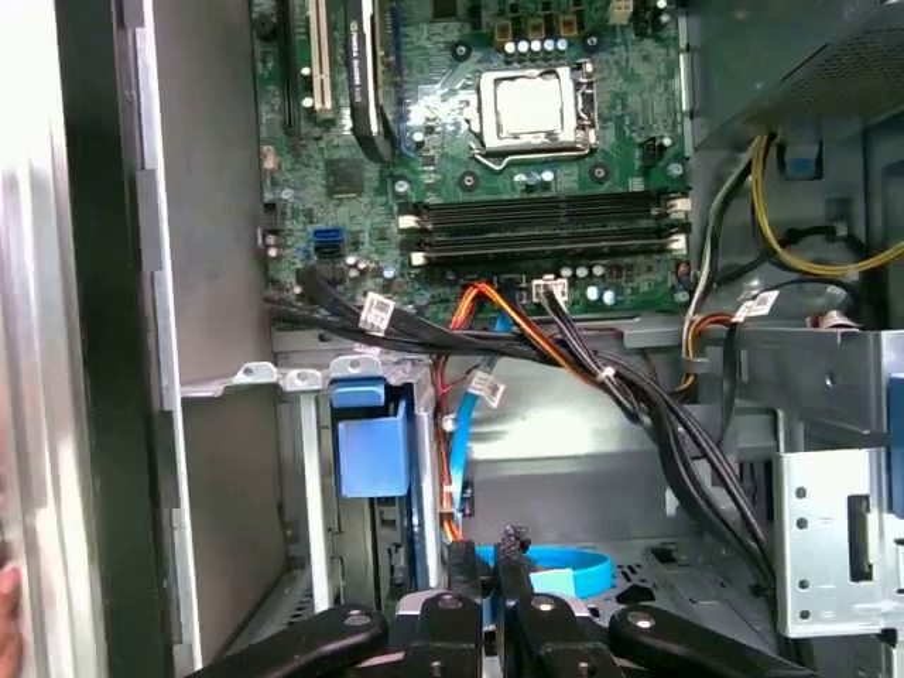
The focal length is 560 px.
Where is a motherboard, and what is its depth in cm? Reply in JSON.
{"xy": [454, 144], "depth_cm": 32.1}
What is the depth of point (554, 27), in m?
0.317
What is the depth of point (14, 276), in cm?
35.0
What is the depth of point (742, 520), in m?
0.221
